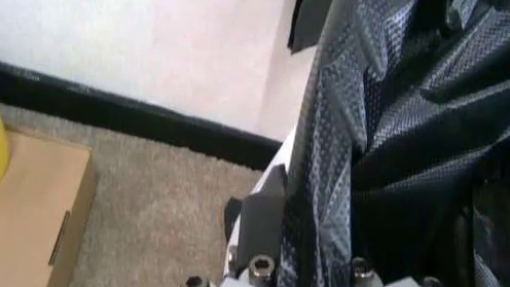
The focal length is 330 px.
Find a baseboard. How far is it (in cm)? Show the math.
Position in the image: (22, 87)
Opposite edges: (111, 128), (120, 97)
Size in the image = √((120 − 111)² + (128 − 97)²) = 32 px
Actual size ≈ 4.4 cm
Depth = focal length × actual size ÷ size in the image = 330 × 4.4 ÷ 32 = 45.4 cm
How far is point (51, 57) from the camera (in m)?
0.409
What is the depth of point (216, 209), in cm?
48.3
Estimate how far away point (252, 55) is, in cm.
41.0
